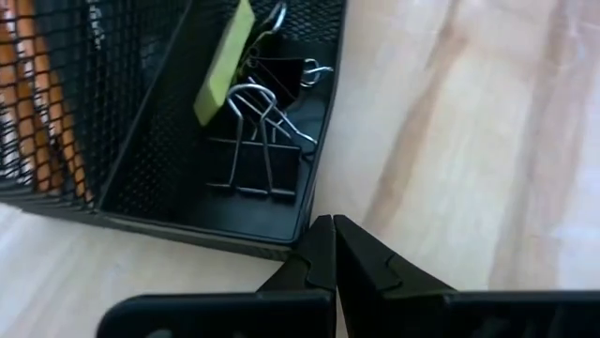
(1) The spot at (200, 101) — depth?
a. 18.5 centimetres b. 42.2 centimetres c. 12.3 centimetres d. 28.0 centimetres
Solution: c
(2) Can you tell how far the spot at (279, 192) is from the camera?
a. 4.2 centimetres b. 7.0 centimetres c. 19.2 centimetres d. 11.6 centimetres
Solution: d
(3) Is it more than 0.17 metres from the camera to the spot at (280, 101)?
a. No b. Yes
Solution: a
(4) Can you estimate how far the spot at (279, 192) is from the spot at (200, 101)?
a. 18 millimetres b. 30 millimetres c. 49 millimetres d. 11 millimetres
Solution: c
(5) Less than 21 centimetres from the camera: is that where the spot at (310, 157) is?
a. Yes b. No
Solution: a
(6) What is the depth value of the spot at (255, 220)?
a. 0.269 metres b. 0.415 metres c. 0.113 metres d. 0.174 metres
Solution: c
